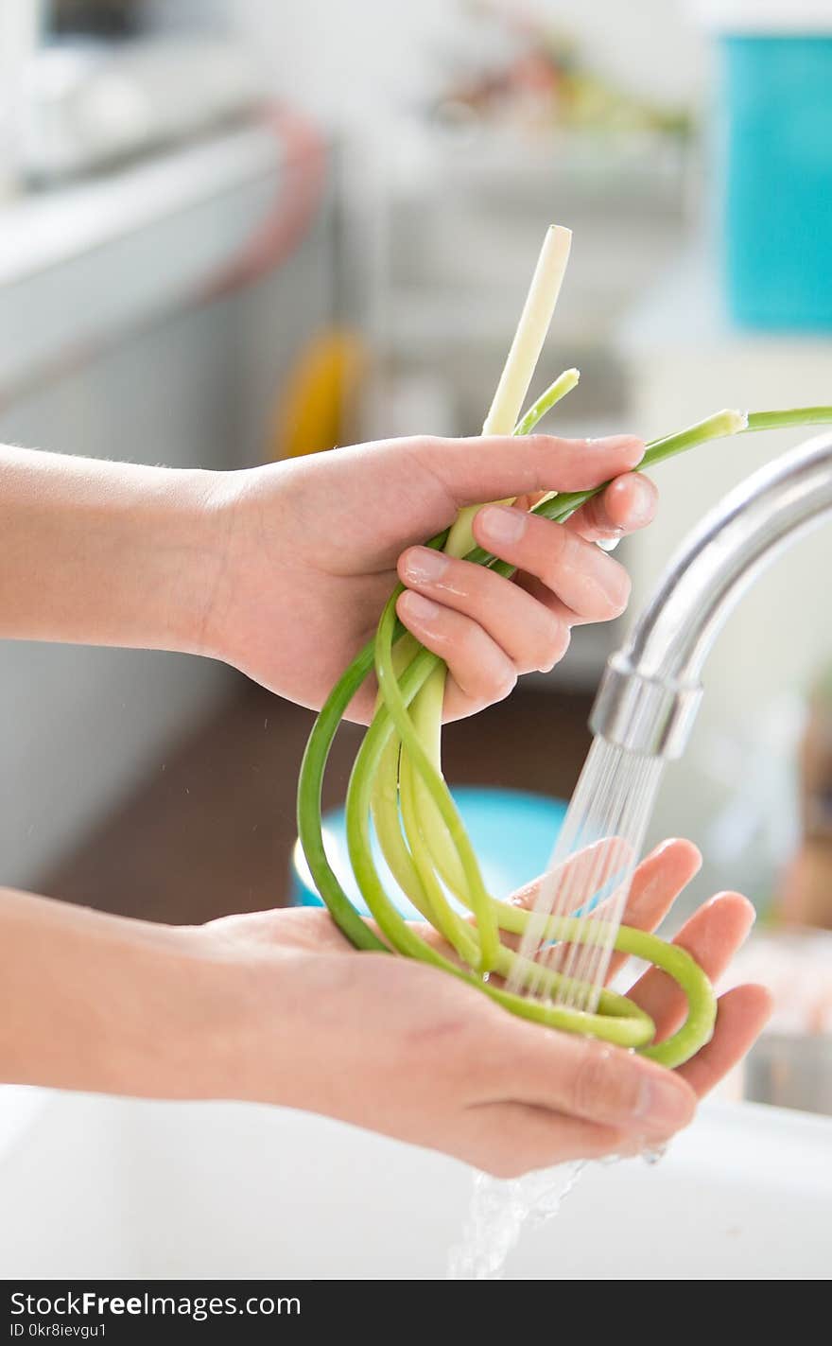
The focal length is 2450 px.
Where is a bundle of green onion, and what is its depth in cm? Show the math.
Location: (425, 793)
Edges: (459, 974), (553, 228)
Size in the image = √((553 - 459)² + (974 - 228)²) = 752 px
Real size ≈ 24.0 cm
Depth = focal length × real size / size in the image = 2450 × 24.0 / 752 = 78.2 cm
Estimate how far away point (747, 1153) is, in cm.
89.7
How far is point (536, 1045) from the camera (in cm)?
70.4
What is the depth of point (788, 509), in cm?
67.8
